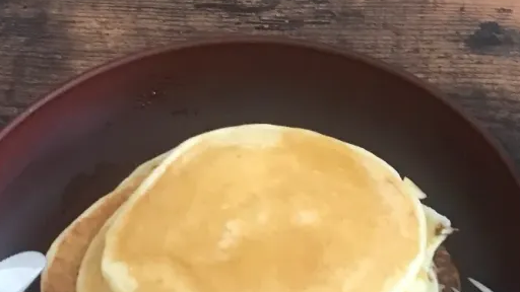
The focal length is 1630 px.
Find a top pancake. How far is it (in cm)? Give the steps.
Position in the image: (267, 248)
Endpoints: (102, 261), (427, 237)
Size in pixels = √((427 - 102)² + (261 - 237)²) = 326 px
Actual size ≈ 10.0 cm
Depth = focal length · actual size / size in pixels = 1630 · 10.0 / 326 = 50.0 cm
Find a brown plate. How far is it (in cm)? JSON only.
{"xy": [153, 126], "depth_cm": 57.9}
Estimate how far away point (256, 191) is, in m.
0.508
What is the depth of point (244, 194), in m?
0.507
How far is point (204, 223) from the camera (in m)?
0.502
